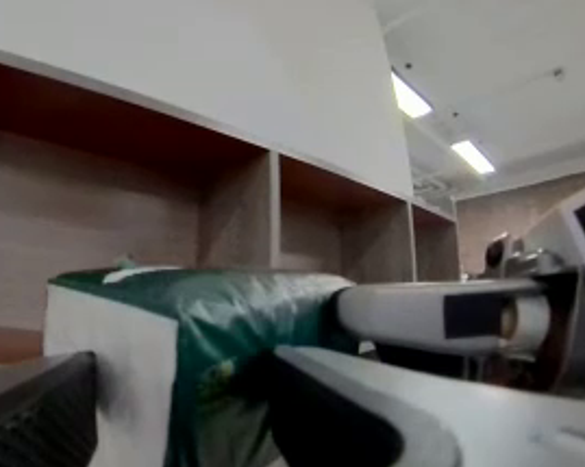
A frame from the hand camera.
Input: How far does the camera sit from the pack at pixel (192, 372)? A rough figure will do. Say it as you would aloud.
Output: ten centimetres
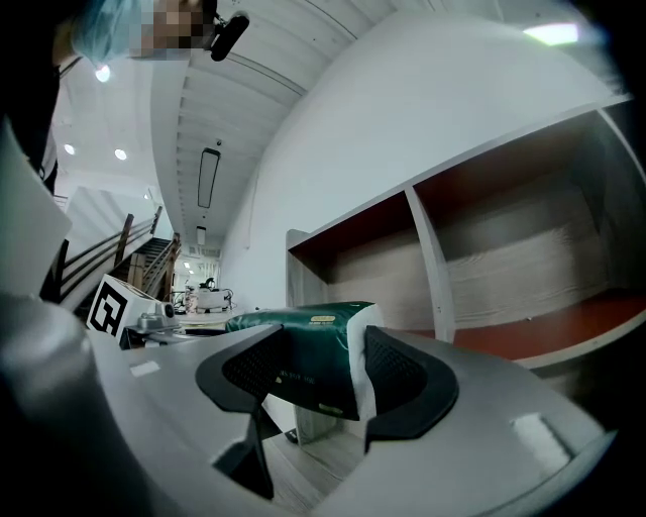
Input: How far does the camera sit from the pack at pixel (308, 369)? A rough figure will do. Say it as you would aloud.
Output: nine centimetres
